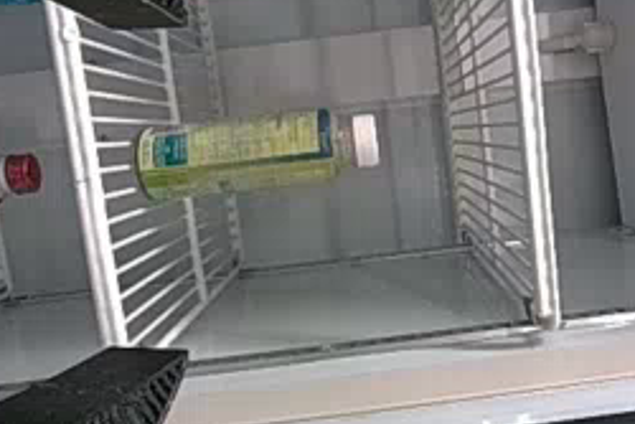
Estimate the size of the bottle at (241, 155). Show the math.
Physical size ≈ 17.3 cm
Opposite edges: (139, 168), (376, 138)
Size in the image = √((376 - 139)² + (168 - 138)²) = 239 px
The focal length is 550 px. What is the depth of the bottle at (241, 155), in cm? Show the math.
Depth = focal length · physical size / size in the image = 550 · 17.3 / 239 = 39.8 cm
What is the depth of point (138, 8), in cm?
16.9
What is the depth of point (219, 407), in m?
0.33
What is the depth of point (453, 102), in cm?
66.2
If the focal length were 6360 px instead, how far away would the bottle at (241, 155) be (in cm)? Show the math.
Depth = focal length · physical size / size in the image = 6360 · 17.3 / 239 = 460.4 cm
